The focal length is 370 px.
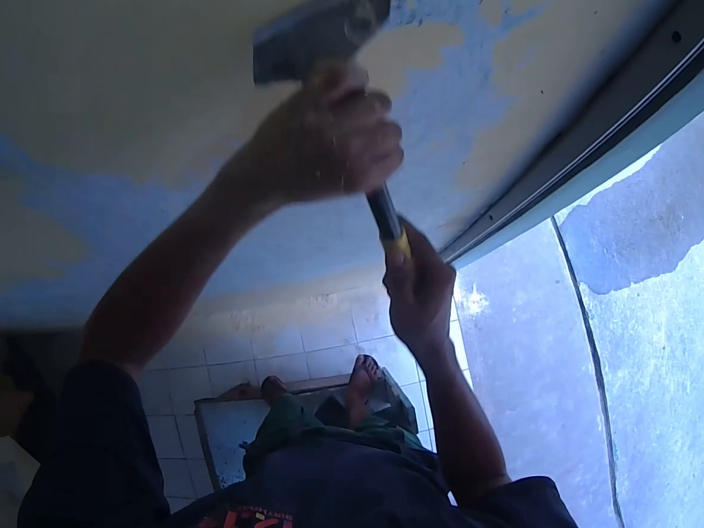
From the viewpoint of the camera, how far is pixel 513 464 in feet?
7.356

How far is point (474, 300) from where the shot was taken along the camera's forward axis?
7.585 feet

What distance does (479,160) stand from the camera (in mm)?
527

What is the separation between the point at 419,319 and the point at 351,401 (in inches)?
41.63

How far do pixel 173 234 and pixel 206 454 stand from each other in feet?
5.109

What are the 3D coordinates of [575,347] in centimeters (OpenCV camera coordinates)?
(165.1, 64.8, 232.5)

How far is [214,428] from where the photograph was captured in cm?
145.1

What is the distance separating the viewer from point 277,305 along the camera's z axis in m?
2.101

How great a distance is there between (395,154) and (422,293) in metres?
0.143

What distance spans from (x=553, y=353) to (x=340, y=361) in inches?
59.79

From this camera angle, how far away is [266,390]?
141.2 cm

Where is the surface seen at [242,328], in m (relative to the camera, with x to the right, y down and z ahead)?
(-0.666, 0.406, 2.175)

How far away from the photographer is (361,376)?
138.1 centimetres

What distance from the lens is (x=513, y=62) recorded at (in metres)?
0.291

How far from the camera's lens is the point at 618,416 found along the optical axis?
2425 mm

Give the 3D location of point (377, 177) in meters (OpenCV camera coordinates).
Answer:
(0.017, -0.057, 0.238)

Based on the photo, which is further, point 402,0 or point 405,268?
point 405,268

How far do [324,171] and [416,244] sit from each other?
132mm

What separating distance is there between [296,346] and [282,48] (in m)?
2.100
